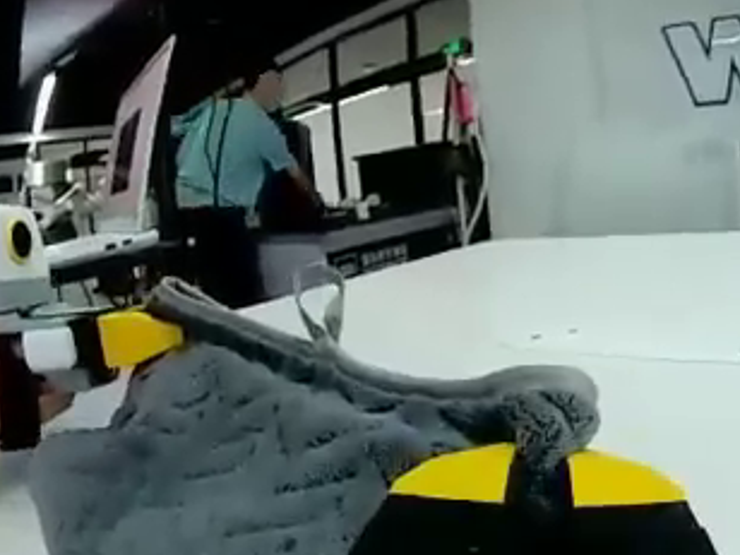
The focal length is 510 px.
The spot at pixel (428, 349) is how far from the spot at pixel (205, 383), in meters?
Roughly 0.274 meters.
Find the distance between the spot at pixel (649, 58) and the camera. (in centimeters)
Roughly 229.3 centimeters.
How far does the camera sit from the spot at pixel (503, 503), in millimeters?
Roughly 87 millimeters.
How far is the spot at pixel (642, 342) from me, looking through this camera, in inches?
Roughly 14.3 inches.
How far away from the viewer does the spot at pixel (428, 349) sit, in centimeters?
Roughly 46.0 centimeters.
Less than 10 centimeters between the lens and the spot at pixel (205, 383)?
No.
